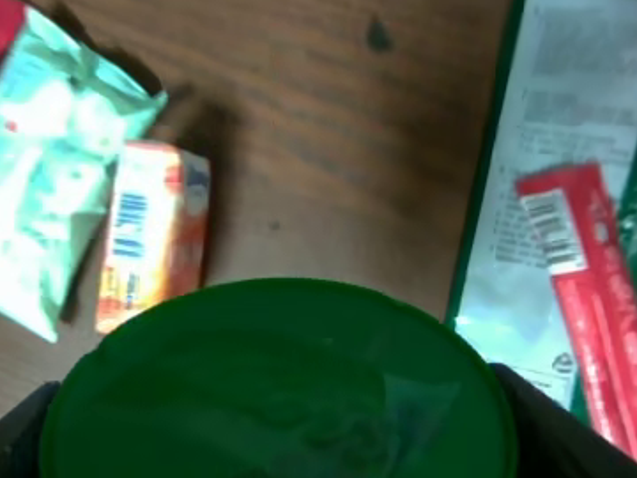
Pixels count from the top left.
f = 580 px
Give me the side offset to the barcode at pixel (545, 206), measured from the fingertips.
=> Right by 11.1 centimetres
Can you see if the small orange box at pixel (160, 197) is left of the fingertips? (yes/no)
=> Yes
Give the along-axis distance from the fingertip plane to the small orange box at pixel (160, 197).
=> 12.4 centimetres
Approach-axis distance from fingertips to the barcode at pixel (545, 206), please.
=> 13.7 centimetres
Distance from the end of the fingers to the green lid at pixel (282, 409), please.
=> 2.1 centimetres
